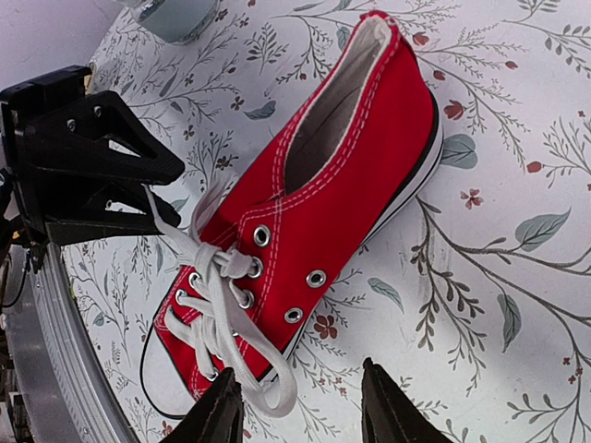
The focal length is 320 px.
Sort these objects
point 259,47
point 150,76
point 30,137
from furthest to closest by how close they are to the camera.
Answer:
point 150,76 → point 259,47 → point 30,137

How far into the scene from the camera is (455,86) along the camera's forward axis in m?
0.149

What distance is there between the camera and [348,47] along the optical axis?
0.105 meters

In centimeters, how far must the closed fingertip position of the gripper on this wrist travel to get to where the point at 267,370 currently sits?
5.9

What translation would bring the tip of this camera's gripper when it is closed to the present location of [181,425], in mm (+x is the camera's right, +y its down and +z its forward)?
(-29, -3, -33)

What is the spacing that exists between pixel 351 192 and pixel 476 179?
0.072 m

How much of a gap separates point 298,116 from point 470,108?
96 millimetres

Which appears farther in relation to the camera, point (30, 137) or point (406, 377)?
point (406, 377)

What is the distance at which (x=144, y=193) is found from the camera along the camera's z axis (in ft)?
0.556

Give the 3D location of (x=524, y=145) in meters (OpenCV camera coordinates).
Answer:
(0.114, -0.037, 0.127)

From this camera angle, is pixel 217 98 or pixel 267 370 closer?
pixel 267 370

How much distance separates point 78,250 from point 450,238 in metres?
0.408

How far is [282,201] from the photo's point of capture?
0.417ft

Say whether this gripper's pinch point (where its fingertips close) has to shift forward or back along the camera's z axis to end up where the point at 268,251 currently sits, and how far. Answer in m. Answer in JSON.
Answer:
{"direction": "forward", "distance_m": 0.040}

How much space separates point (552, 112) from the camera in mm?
120

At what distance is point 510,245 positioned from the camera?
0.411 feet

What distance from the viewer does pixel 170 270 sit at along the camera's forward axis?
235 millimetres

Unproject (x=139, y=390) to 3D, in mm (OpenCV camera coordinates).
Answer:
(-146, 160, 238)

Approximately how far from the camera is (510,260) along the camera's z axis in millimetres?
124

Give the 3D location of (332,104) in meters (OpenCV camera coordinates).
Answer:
(0.014, -0.045, 0.118)

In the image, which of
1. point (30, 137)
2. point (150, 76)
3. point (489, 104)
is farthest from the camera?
point (150, 76)

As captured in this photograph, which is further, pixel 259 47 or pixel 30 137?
pixel 259 47

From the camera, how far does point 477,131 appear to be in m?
0.140

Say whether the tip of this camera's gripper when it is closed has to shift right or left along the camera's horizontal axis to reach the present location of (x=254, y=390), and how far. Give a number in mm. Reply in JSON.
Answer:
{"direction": "left", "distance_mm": 20}

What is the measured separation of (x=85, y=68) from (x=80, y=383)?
37.7 cm

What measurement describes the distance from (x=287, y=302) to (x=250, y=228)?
0.120ft

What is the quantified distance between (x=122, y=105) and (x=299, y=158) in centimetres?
10.7
